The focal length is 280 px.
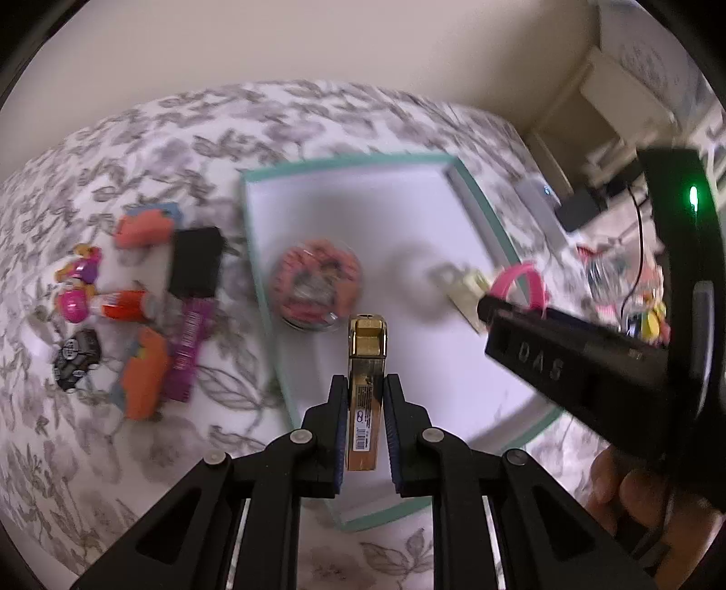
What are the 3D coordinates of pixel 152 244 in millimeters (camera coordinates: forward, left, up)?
(202, 197, 63)

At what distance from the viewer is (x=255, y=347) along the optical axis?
0.649ft

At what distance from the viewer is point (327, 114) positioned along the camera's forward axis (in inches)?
11.70

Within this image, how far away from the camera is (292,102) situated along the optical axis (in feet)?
0.97

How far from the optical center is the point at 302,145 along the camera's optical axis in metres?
0.27

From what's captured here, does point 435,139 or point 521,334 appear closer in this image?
point 521,334

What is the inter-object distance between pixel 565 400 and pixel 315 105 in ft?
1.34

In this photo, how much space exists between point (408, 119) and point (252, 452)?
16.94 inches

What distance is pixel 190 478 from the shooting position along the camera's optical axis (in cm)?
5.3

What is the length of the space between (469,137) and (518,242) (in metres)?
0.19

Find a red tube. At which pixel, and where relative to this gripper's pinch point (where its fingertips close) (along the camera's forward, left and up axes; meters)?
(121, 305), offset (0.033, 0.193, 0.040)

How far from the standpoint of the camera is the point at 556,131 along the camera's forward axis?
0.41m

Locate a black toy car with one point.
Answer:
[76, 359]

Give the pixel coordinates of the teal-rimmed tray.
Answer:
(261, 291)

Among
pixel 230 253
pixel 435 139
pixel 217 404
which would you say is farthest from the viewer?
pixel 435 139

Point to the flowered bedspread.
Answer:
(136,136)

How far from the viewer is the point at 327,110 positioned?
30.1cm

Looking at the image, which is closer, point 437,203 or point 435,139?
point 437,203

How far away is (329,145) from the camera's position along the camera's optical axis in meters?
0.28

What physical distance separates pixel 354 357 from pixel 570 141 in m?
0.73

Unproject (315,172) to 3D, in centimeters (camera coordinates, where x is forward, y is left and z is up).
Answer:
(24.0, 4.5, 13.3)

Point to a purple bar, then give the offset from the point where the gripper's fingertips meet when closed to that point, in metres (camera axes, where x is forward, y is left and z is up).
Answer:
(189, 350), offset (0.046, 0.127, 0.007)
